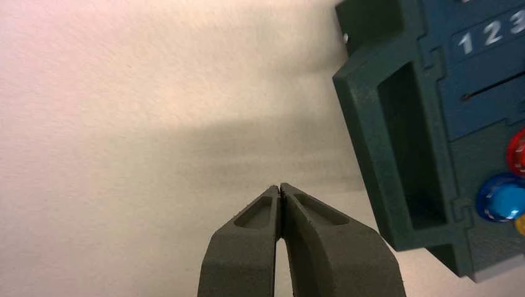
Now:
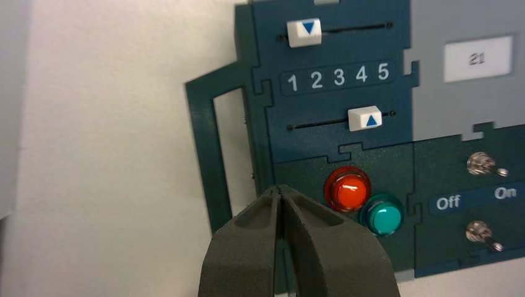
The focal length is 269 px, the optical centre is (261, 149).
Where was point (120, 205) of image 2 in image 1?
[13, 264]
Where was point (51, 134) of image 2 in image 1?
out of view
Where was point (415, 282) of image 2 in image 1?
hidden
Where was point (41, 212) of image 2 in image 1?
out of view
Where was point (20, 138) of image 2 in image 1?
out of view
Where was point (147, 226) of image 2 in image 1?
[54, 276]
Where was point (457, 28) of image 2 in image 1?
out of view
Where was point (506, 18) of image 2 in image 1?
out of view
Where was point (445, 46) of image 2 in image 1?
out of view
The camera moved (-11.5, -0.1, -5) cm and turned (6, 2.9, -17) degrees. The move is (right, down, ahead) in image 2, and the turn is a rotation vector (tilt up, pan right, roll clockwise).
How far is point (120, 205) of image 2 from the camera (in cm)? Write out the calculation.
In image 1: (13, 264)
Lens distortion: small
Without the rotation = (13, 264) rotated by (-6, -2.9, 17) degrees = (-54, 217)
Shift in x = -54 - 120 = -174 px
Pixels from centre = -54 - 261 = -315 px
Depth = (focal length * move right - pixels from centre * move ahead) / shift = (269 * (-11.5) - (-315) * (-5)) / (-174) = (-3093.5 - 1575) / (-174) = -4668.5 / (-174) = 26.8 cm
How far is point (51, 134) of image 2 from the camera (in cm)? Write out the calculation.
In image 1: out of view, so can't triangulate
Depth ≈ 24.9 cm
